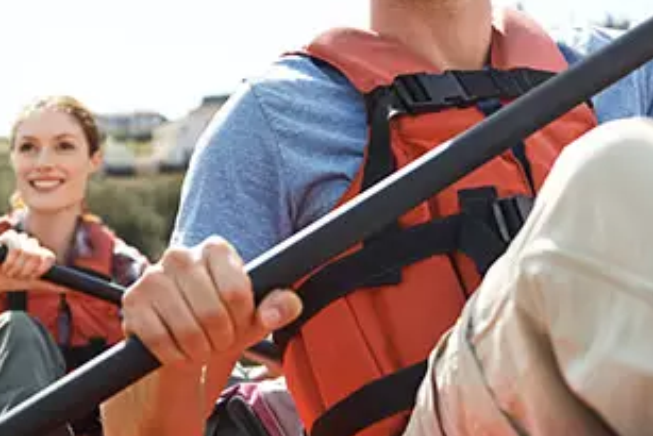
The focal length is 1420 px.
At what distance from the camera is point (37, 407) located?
1.51 m

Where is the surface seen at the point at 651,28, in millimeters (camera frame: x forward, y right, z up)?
(1691, 377, 222)

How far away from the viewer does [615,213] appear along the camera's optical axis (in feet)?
3.44

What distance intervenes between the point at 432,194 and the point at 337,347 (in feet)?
0.82

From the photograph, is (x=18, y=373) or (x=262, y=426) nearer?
(x=262, y=426)

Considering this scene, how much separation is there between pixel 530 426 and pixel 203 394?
54cm

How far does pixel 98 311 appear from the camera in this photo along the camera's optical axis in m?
3.80

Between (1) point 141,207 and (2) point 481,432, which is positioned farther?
(1) point 141,207

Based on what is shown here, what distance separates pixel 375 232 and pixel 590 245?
1.66 ft

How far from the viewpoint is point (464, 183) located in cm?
173

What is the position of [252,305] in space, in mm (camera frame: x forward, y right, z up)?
(1327, -70, -81)

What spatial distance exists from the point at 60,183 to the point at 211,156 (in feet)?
7.51

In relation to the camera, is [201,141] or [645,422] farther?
[201,141]

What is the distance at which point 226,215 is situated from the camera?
176cm

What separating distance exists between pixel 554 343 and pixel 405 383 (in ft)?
1.80

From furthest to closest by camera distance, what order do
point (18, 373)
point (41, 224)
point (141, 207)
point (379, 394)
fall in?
point (141, 207) → point (41, 224) → point (18, 373) → point (379, 394)

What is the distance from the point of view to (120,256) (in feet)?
13.3

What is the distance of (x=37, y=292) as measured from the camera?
150 inches

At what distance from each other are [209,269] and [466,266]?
17.6 inches

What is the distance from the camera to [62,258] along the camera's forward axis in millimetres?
4021

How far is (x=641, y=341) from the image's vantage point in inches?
40.8

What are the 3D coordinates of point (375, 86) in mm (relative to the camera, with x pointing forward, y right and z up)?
(1812, 62, 168)

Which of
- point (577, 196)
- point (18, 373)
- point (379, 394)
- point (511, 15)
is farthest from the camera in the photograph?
point (18, 373)
